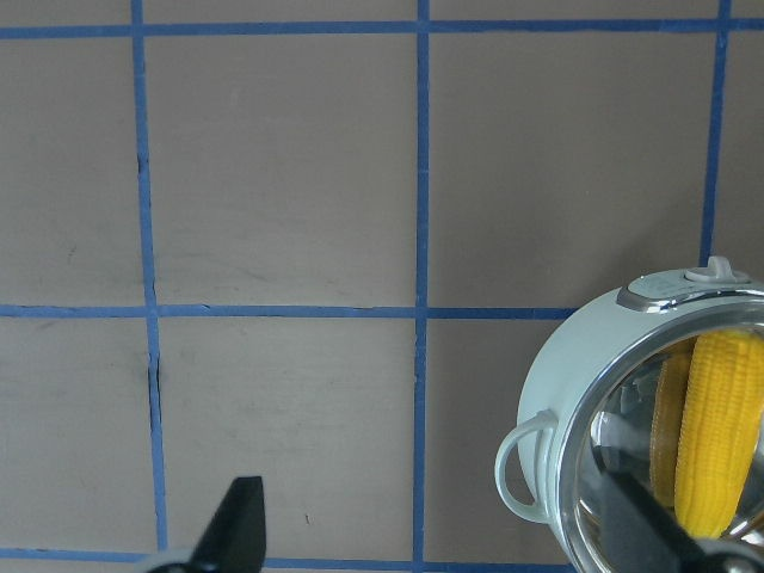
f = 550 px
### Left/right offset of the corn @ (725, 387) with respect to the end effector (mm)?
right by 227

### How far ahead, along the approach direction, is the corn @ (725, 387) from the gripper fingers (mm)?
224

